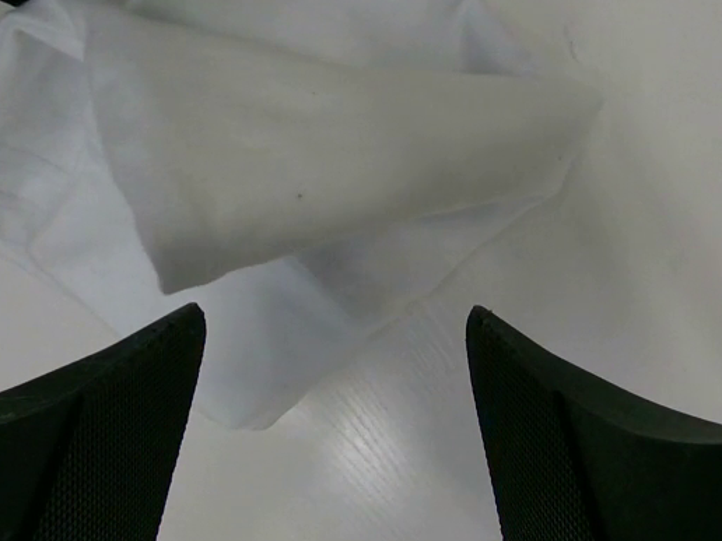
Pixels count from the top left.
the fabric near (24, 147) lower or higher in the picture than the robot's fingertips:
higher
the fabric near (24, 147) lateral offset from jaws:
12.1 cm to the left
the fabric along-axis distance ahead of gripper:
8.0 cm
